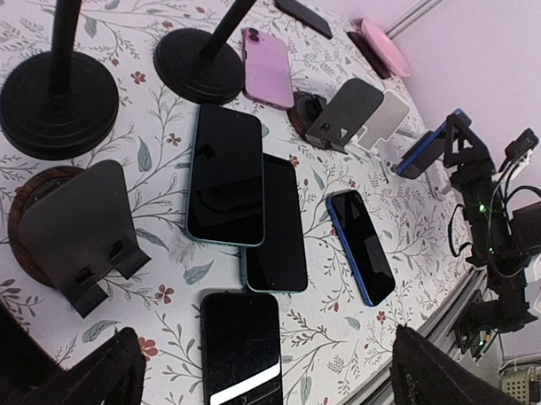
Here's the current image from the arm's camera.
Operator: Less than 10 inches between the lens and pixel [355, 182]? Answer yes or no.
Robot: no
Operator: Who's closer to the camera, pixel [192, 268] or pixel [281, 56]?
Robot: pixel [192, 268]
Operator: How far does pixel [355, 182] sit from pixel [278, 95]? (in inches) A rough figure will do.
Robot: 6 inches
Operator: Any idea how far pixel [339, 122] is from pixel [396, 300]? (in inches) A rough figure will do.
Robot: 10 inches
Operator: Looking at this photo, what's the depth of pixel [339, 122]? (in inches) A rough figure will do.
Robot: 14 inches
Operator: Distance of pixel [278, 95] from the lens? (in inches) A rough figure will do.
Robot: 14 inches
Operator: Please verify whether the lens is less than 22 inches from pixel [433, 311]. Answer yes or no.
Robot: yes
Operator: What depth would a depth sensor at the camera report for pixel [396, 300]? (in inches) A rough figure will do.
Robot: 15 inches
